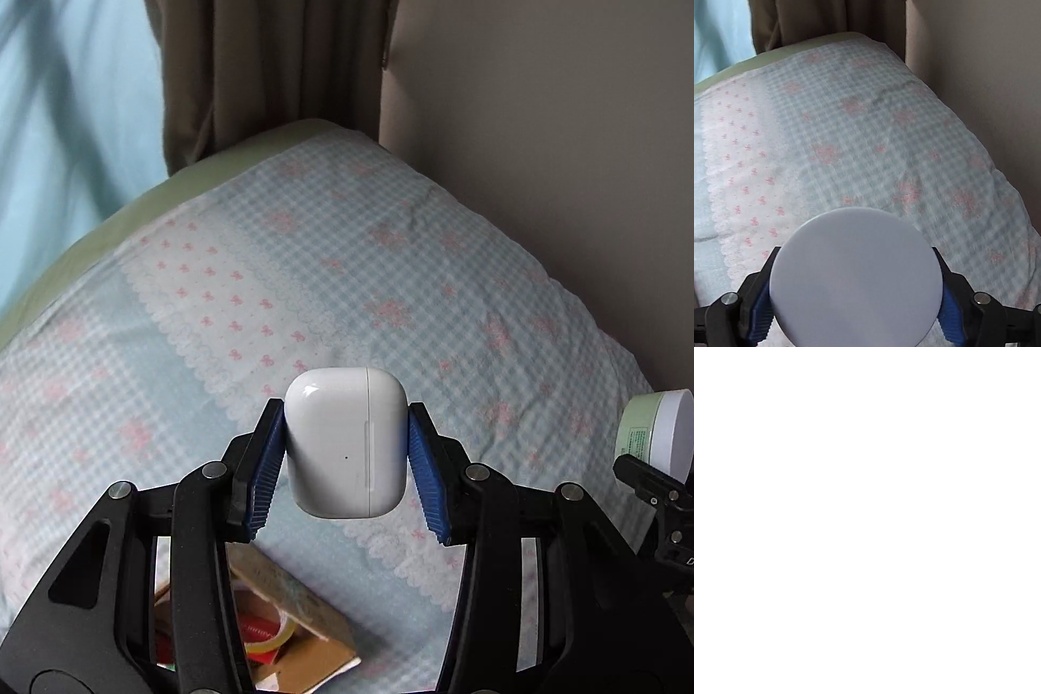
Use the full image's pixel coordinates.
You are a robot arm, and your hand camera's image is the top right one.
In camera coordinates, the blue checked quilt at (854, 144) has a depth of 41 cm.
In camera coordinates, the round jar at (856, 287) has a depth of 8 cm.
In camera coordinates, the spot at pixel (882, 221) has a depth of 9 cm.
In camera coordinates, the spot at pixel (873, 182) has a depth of 38 cm.
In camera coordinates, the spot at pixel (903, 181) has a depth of 38 cm.
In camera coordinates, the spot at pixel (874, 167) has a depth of 39 cm.
